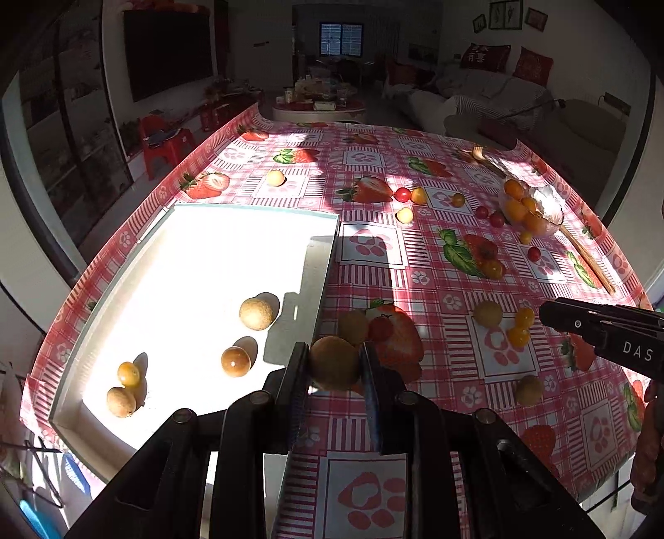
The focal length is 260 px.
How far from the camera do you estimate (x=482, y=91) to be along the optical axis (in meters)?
1.58

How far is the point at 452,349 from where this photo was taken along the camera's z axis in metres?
0.19

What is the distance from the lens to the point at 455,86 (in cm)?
201.9

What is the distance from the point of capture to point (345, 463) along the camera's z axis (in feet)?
0.45

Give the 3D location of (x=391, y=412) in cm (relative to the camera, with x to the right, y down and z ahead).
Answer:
(1.8, 4.1, 7.2)

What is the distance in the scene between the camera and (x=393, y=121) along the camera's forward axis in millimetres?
2250

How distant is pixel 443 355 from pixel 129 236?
35.2cm

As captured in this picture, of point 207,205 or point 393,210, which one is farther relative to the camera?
point 393,210

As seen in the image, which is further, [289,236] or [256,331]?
[289,236]

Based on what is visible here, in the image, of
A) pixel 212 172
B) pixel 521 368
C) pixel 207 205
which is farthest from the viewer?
pixel 212 172

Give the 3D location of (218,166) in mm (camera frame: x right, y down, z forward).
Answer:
(-205, -208, 387)

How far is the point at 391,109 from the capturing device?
2.70 m

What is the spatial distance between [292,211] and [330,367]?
0.624 feet

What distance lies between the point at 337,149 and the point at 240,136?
218 millimetres

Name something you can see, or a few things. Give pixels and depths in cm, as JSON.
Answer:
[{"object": "white tray", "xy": [125, 270], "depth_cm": 19.5}, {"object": "brown longan", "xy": [334, 363], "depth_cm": 10.5}]

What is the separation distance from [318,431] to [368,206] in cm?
26.6

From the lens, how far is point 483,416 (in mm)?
62

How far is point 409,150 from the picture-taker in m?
0.48
